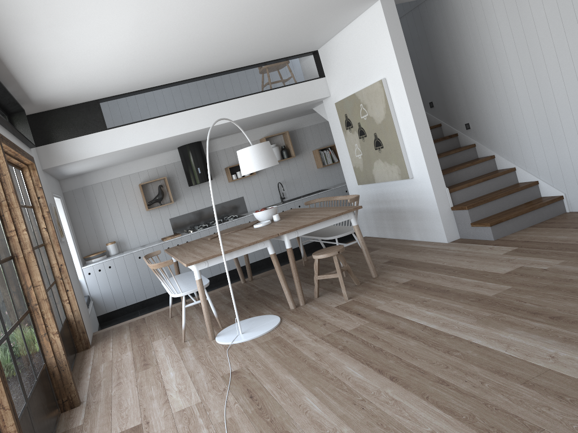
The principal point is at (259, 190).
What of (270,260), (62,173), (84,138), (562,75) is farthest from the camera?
(270,260)

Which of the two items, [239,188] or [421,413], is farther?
[239,188]

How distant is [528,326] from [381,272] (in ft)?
7.26

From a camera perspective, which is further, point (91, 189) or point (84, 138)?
point (91, 189)

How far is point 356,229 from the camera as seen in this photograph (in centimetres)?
511

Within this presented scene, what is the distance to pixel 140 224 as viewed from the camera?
8278 mm

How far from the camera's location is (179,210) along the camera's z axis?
27.8 feet

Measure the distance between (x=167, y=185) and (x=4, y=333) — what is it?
17.3 feet

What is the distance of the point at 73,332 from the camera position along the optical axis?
5566 millimetres

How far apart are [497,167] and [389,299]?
2.95m

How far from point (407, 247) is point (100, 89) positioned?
413cm

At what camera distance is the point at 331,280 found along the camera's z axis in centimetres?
550

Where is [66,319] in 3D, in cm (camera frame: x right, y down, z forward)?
(-213, 143, 549)

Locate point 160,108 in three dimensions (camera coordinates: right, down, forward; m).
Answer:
(-1.34, -1.08, 6.65)

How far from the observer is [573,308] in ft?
10.2

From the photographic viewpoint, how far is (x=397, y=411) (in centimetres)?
253

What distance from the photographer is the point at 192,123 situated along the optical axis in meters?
6.68

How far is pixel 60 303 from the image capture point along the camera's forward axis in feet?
17.9

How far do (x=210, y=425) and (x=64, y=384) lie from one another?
155cm

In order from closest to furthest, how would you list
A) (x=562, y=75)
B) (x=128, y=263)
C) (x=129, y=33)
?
(x=129, y=33) → (x=562, y=75) → (x=128, y=263)

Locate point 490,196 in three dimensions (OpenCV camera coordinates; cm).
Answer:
(259, 8, 562)

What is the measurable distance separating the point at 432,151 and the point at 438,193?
0.47m

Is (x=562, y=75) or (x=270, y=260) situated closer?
(x=562, y=75)
